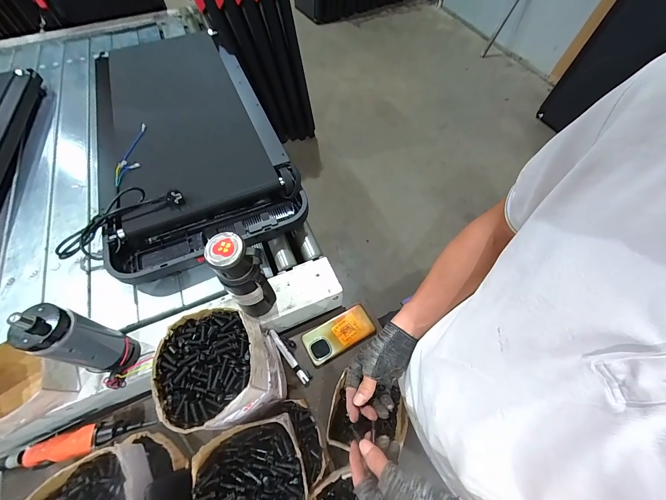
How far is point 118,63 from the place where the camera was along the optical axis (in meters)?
1.06

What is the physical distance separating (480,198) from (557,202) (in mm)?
1772

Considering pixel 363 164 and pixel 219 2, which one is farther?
pixel 363 164

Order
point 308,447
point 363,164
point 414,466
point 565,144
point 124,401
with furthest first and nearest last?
point 363,164 → point 124,401 → point 414,466 → point 308,447 → point 565,144

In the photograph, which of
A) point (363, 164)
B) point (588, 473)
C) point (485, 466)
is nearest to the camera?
point (588, 473)

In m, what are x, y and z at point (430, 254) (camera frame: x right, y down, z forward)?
(0.526, 0.026, 1.562)

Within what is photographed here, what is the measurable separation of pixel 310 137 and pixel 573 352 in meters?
2.12

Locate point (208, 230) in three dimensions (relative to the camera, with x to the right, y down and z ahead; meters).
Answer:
(-0.315, -0.048, 0.734)

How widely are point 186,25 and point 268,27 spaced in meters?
0.38

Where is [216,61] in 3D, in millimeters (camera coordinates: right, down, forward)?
(-408, -658, 1015)

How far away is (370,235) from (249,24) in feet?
3.72

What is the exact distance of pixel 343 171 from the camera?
1.73 meters

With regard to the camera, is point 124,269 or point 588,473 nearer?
point 588,473

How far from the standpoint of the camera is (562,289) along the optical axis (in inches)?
9.16

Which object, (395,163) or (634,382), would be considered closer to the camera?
(634,382)

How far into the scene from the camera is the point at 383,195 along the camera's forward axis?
1.75 meters

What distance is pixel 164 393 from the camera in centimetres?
40.6

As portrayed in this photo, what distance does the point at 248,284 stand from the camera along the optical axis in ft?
1.70

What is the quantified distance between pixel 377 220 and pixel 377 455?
4.568 feet

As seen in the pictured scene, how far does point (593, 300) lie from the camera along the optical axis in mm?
209

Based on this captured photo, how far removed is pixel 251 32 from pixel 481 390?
1575 millimetres

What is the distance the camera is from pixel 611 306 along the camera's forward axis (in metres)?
0.20

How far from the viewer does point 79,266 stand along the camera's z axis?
0.71 m
